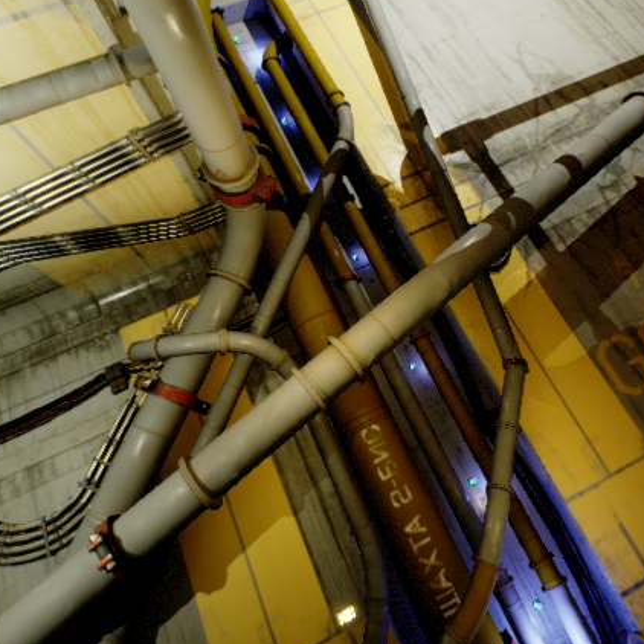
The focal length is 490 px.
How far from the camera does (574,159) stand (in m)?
5.90

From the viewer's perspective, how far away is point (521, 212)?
5.74 metres

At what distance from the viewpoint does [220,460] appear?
5.22 metres

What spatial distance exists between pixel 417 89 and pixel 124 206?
5.20 meters

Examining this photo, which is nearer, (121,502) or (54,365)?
(121,502)

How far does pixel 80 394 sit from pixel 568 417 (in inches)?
248

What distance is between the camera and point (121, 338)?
708 centimetres

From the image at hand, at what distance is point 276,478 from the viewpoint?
629cm

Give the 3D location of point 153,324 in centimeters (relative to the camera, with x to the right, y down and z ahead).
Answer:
(-231, -1, 710)

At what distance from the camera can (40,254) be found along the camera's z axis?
19.7ft

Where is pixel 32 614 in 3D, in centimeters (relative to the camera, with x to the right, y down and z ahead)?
(-257, 259, 498)

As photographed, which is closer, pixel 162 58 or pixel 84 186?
pixel 162 58

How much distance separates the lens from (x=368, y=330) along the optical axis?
5479mm

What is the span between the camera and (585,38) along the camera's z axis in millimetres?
8035

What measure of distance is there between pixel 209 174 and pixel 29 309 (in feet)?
11.3

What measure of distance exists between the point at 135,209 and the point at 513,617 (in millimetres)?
6427

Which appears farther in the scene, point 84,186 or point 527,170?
point 527,170

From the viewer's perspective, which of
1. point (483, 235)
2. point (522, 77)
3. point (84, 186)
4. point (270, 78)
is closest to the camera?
point (84, 186)

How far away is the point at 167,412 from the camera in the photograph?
596 cm

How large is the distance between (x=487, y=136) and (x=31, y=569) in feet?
27.9

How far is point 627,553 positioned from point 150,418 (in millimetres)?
5698

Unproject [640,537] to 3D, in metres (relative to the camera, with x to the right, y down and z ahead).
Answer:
(3.73, 2.50, 5.64)

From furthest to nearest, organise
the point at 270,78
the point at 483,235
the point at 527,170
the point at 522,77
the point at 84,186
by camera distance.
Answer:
the point at 270,78
the point at 522,77
the point at 527,170
the point at 483,235
the point at 84,186
